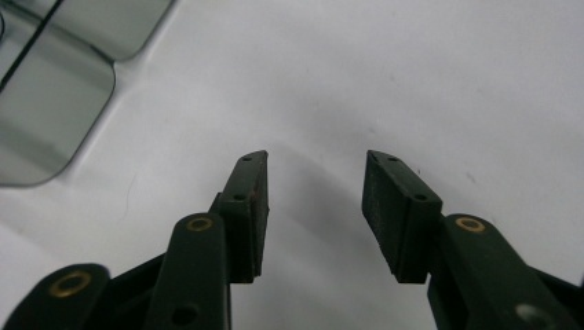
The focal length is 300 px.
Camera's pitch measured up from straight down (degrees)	6
